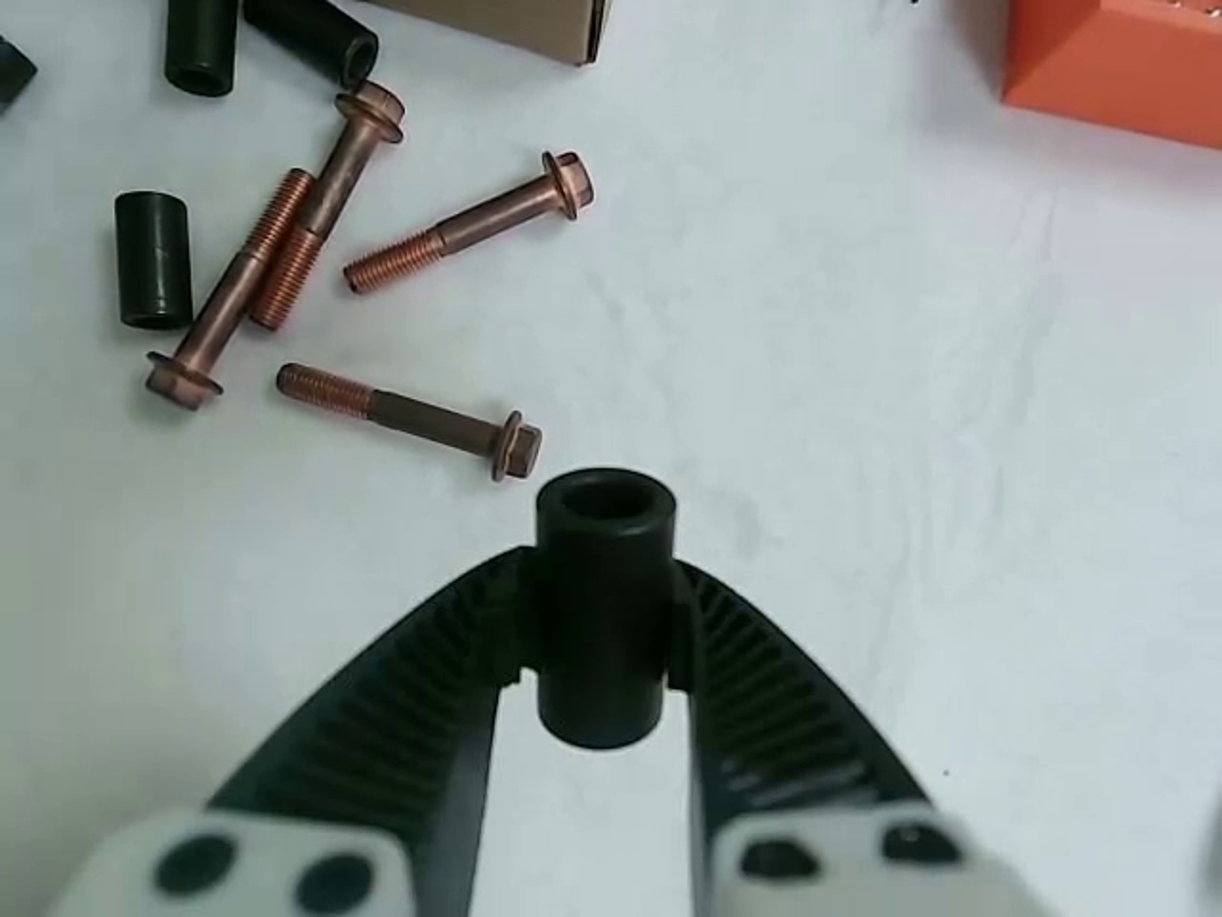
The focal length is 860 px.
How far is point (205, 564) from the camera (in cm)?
23.7
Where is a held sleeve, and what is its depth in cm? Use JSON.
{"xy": [606, 545], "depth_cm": 12.3}
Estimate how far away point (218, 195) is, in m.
0.248
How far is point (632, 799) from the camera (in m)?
0.241
